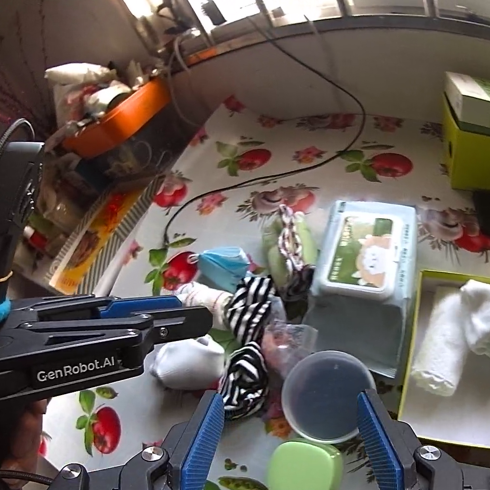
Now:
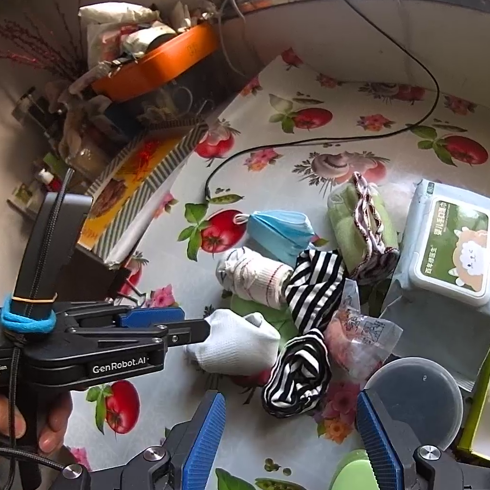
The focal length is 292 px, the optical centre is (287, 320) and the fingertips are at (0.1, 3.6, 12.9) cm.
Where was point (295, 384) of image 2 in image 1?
[239, 389]
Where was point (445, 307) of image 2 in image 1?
[356, 306]
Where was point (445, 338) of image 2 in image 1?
[361, 334]
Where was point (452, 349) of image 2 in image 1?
[369, 342]
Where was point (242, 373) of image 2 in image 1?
[197, 386]
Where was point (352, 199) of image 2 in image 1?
[279, 229]
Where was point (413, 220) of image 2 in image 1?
[326, 238]
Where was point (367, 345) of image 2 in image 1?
[292, 348]
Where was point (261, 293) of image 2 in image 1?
[208, 318]
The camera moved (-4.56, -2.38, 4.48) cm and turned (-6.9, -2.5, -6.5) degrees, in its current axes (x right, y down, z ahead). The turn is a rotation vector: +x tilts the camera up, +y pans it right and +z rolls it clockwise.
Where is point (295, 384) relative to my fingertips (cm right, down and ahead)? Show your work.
In image 1: (239, 389)
Lens distortion: small
Without the rotation = (239, 389) rotated by (6.9, 2.5, 6.5) degrees = (247, 348)
Shift in x = 247 − 295 = -48 px
Pixels from centre = 247 − 287 = -40 px
Depth = (focal length × move right − pixels from centre × move ahead) ÷ shift = (292 × (-4.56) − (-40) × 4.48) ÷ (-48) = (-1331.52 − (-179.2)) ÷ (-48) = -1152.32 ÷ (-48) = 24.0 cm
Right of the camera = (x − centre x) × depth ÷ focal length = (295 − 287) × 24.0 ÷ 292 = 0.7 cm
Down from the camera = (y − centre y) × depth ÷ focal length = (384 − 320) × 24.0 ÷ 292 = 5.3 cm
Offset = (right, down, depth) − fingertips = (0.7, 5.3, 24.0) − (0.1, 3.6, 12.9) = (0.6, 1.7, 11.1) cm
Is that point where the fingertips would close? no
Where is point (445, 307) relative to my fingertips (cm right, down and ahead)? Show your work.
In image 1: (356, 306)
Lens distortion: too large to triangulate
Estimated depth ≈ 18.6 cm
Right of the camera ≈ 11.2 cm
Down from the camera ≈ -0.9 cm
Offset = (right, down, depth) − fingertips = (11.2, -0.9, 18.6) − (0.1, 3.6, 12.9) = (11.1, -4.5, 5.7) cm
Is that point where the fingertips would close? no
